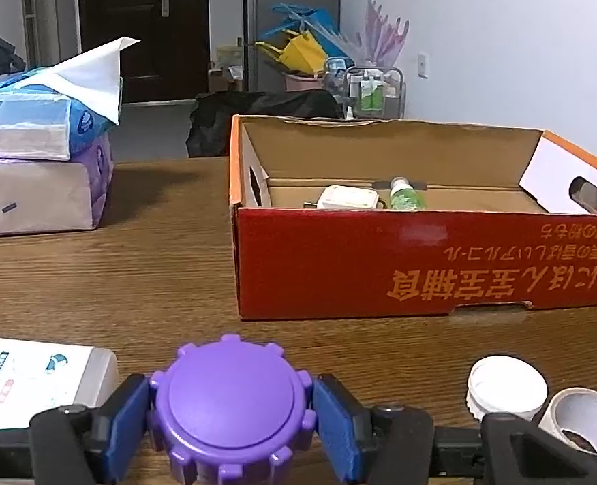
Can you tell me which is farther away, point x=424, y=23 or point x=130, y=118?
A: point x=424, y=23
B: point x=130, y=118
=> B: point x=130, y=118
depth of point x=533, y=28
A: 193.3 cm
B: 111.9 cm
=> B: 111.9 cm
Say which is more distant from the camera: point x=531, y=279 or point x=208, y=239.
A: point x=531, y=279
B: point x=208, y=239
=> B: point x=208, y=239
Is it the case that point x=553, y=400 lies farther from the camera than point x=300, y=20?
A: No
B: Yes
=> A: No
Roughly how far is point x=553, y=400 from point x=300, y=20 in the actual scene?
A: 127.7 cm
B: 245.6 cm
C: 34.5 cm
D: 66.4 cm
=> B: 245.6 cm
